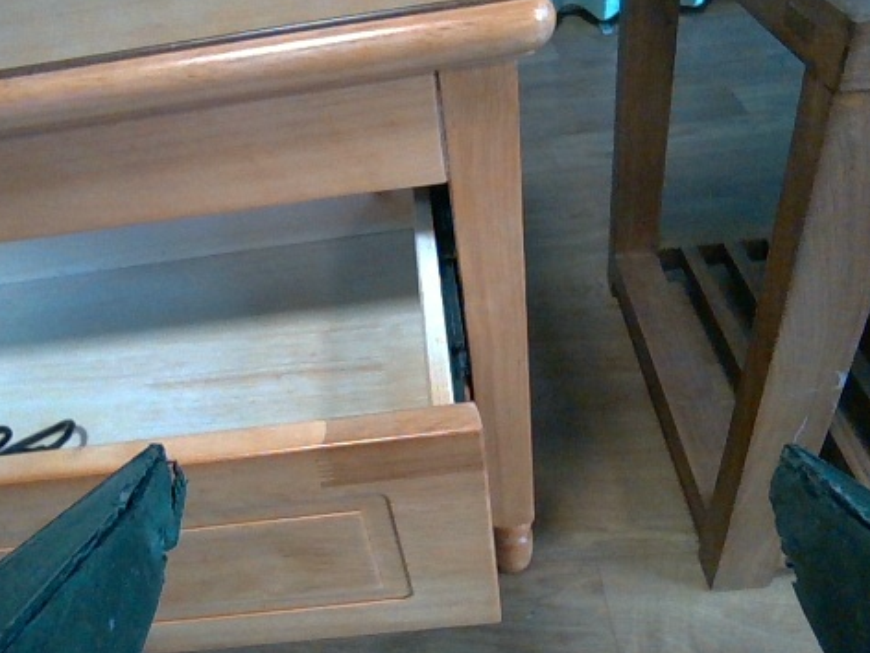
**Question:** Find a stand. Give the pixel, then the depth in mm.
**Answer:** column 839, row 122, 332 mm

